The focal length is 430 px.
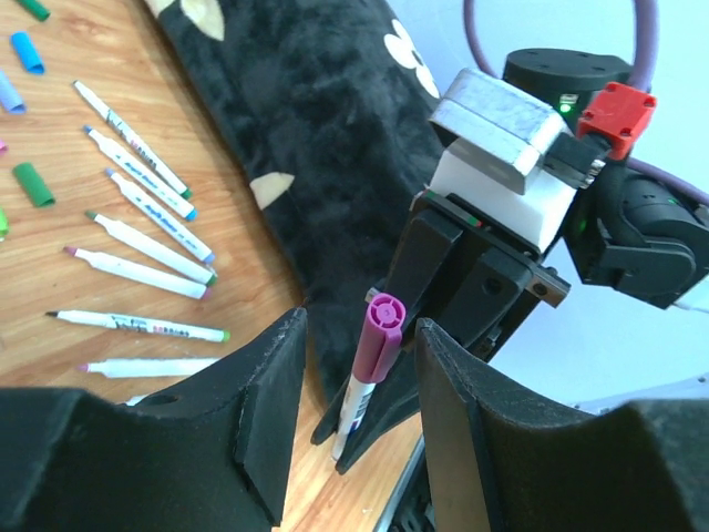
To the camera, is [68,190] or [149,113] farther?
[149,113]

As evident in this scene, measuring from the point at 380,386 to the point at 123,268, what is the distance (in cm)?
22.6

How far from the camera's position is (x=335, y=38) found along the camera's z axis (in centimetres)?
43.4

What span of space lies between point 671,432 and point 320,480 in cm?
39.9

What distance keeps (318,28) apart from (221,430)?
0.46m

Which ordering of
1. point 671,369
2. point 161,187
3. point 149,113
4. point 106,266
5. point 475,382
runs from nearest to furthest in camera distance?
point 475,382 → point 106,266 → point 161,187 → point 149,113 → point 671,369

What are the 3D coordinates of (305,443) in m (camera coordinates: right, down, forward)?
(-0.051, 0.158, 0.391)

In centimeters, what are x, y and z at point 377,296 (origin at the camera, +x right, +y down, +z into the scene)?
(0.5, 0.8, 13.5)

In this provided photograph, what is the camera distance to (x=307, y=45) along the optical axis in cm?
43.0

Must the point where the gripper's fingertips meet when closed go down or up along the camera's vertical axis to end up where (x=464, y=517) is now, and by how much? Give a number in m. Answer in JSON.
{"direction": "down", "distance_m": 0.027}

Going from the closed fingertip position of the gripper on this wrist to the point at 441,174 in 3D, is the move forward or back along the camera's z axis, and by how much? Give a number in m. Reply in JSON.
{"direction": "forward", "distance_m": 0.048}

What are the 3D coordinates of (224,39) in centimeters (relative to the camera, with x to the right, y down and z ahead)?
(-14.3, -24.0, 44.7)

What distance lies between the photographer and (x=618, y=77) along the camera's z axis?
203 mm

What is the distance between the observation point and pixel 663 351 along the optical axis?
0.66 m

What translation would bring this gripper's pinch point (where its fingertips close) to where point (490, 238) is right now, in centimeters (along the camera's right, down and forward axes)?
(5.6, -3.2, 3.5)

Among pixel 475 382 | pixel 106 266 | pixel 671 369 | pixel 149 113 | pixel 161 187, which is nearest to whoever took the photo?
pixel 475 382

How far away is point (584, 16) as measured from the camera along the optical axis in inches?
23.27

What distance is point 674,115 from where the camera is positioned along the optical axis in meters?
0.58

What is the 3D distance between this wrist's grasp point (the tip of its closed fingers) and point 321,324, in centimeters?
28.1

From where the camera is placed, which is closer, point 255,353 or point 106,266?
point 255,353

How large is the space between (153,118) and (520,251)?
1.281ft

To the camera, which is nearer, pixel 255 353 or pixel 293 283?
pixel 255 353

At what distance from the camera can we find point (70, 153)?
336 mm

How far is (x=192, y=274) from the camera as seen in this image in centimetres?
36.6

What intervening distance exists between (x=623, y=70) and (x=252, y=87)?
351mm

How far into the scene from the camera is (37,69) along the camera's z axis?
13.47 inches

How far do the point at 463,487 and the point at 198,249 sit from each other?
13.88 inches
